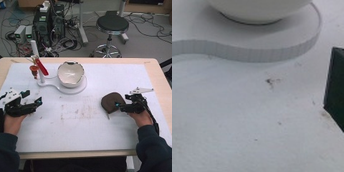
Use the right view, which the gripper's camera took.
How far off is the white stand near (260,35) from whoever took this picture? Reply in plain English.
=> Looking through the camera, the white stand near (260,35) is about 262 mm away.
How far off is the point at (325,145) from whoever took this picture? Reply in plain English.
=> Looking through the camera, the point at (325,145) is about 197 mm away.
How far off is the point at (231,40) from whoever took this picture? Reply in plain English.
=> Looking through the camera, the point at (231,40) is about 246 mm away.
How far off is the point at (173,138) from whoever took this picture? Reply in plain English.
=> Looking through the camera, the point at (173,138) is about 173 mm away.
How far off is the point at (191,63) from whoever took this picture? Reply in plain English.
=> Looking through the camera, the point at (191,63) is about 232 mm away.
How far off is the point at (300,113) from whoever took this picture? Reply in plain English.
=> Looking through the camera, the point at (300,113) is about 215 mm away.
